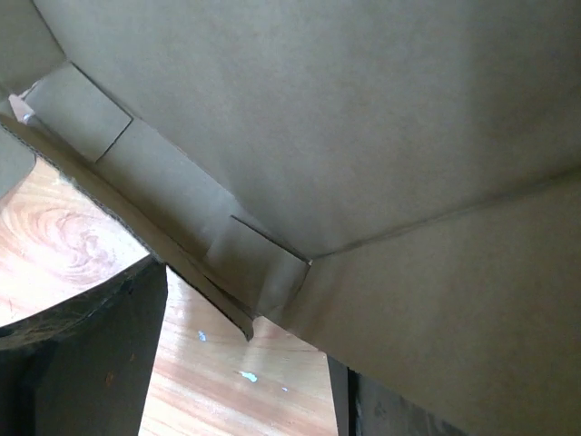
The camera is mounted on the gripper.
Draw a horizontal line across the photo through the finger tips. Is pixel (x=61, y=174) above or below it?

Above.

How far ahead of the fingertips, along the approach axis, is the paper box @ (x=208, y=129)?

Approximately 1.7 cm.

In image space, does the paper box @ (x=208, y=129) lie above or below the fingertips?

Above.

